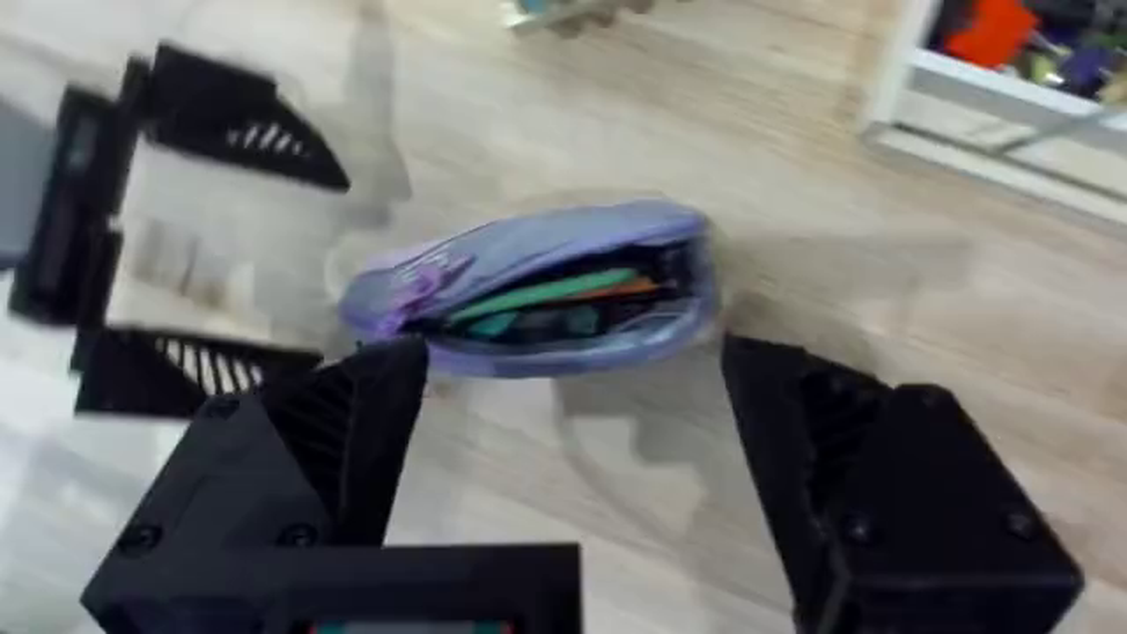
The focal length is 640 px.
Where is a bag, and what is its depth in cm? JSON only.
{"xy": [566, 291], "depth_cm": 36.4}
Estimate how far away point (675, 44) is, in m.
0.407
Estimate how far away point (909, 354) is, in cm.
38.8
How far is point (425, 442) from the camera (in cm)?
43.2
